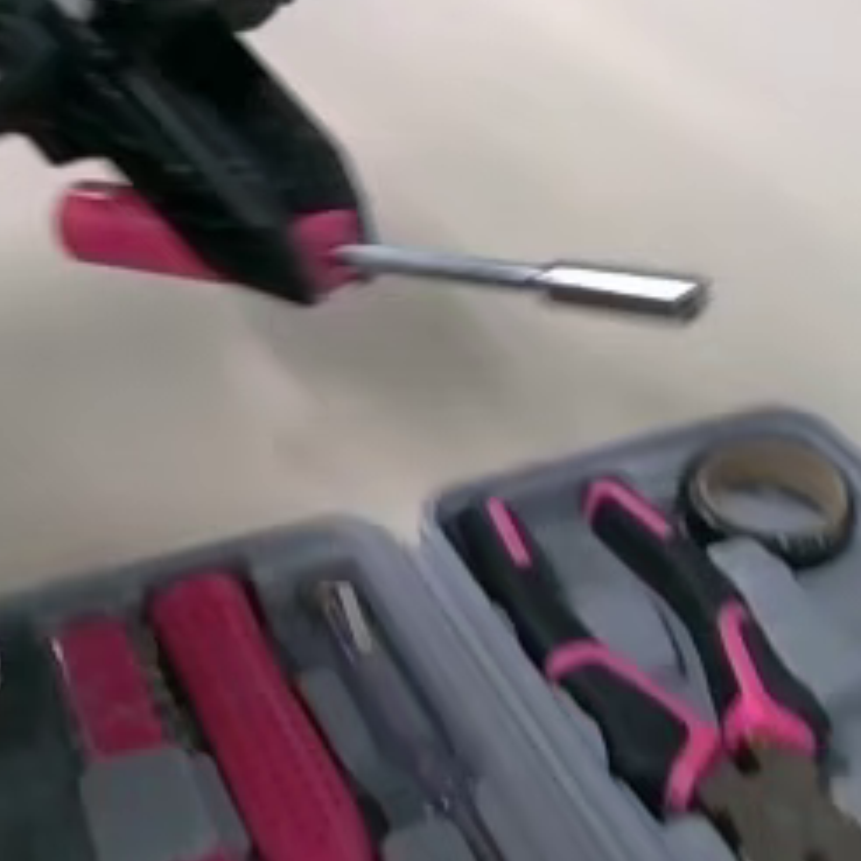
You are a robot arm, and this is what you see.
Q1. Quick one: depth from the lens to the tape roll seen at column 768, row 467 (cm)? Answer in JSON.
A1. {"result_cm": 34.9}

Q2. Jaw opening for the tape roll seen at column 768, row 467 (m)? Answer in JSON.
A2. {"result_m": 0.042}

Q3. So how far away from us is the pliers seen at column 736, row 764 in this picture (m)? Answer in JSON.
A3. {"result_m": 0.278}

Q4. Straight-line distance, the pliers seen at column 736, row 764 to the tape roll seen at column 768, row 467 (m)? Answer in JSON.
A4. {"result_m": 0.102}

